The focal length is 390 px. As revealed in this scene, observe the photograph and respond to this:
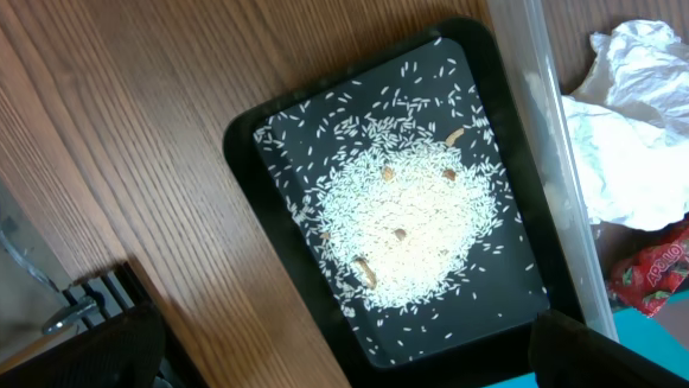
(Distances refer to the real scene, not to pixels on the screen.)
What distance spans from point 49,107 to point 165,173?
3.99 inches

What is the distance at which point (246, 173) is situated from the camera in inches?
11.81

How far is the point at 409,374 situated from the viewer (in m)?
0.350

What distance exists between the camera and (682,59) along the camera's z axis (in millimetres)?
235

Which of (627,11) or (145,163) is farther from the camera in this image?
(145,163)

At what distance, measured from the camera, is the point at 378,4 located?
262 millimetres

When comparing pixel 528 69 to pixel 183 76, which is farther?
pixel 183 76

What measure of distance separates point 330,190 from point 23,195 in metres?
0.262

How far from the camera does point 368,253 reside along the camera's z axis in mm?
319

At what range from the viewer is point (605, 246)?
30.1cm

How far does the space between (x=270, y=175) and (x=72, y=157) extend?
0.164 metres

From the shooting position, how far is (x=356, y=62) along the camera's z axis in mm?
273

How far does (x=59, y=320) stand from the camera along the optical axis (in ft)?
1.090

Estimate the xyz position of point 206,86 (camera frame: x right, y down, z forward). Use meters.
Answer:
(-0.103, -0.081, 0.288)

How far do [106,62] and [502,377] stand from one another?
39.7 cm

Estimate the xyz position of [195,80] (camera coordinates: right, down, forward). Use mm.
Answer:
(-112, -85, 287)

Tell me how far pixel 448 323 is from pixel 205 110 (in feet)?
0.881

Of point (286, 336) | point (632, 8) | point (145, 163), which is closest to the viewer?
point (632, 8)

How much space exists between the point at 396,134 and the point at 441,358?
0.207m

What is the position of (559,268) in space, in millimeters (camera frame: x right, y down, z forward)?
(174, 60, 309)

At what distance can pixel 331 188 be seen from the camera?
0.994 ft

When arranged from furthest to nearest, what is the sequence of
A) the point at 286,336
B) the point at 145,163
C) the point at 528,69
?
1. the point at 286,336
2. the point at 145,163
3. the point at 528,69

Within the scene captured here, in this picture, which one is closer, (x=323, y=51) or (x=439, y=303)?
(x=323, y=51)
